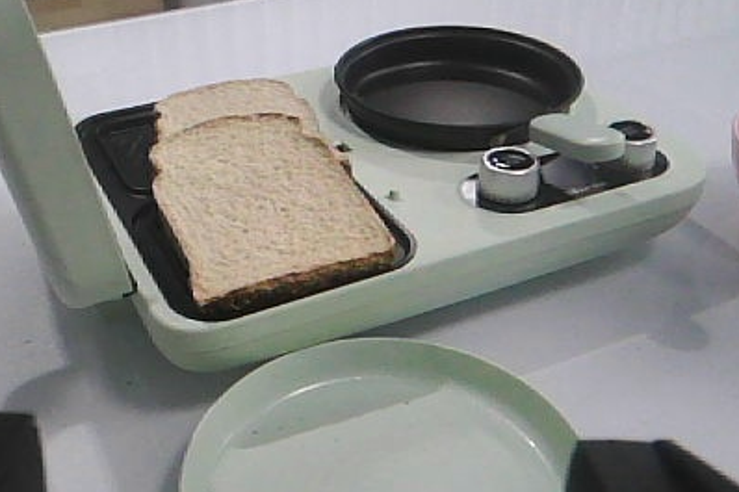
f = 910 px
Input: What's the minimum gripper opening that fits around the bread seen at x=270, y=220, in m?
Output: Somewhere near 0.103 m.
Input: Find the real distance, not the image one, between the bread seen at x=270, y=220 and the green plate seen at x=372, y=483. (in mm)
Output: ~144 mm
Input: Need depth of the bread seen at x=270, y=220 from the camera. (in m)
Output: Depth: 0.474 m.
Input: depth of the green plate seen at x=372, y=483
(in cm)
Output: That's 42.2 cm.
